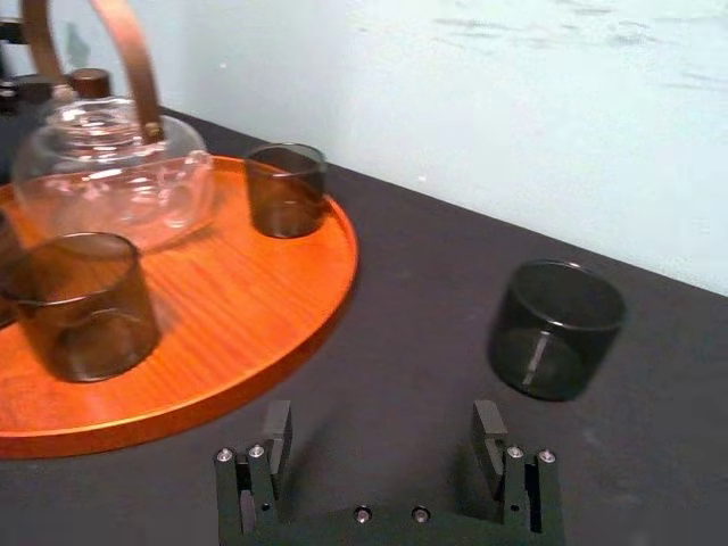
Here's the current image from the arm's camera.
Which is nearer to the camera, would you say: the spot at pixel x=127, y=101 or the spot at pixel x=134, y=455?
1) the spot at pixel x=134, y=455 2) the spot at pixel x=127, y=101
1
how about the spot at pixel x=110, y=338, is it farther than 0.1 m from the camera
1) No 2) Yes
2
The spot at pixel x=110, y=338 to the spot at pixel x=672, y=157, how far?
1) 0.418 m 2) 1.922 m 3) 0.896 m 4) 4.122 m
1
